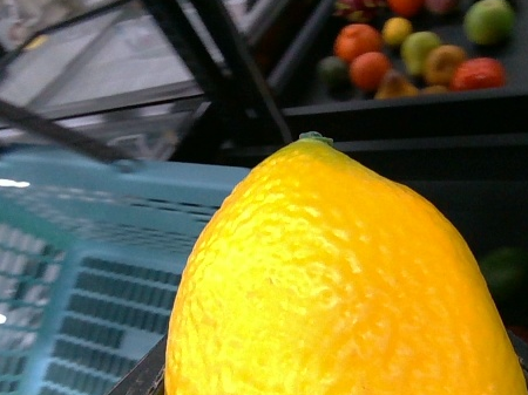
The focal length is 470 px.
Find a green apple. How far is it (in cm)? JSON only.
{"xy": [491, 18], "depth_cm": 83.9}
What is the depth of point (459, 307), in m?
0.066
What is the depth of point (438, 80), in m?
0.828
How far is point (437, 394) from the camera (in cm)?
6.1
